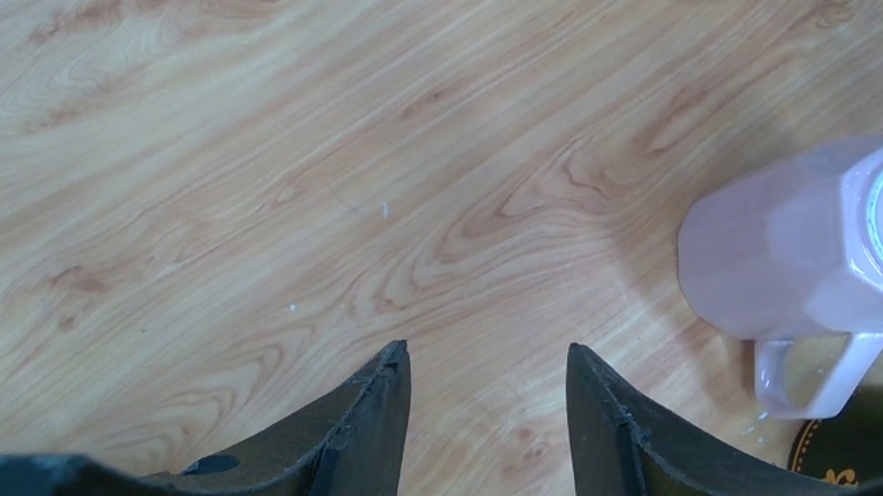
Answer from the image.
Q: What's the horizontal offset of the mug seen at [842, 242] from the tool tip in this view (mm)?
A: 117 mm to the right.
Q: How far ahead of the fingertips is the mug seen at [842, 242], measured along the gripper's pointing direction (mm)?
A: Around 51 mm.
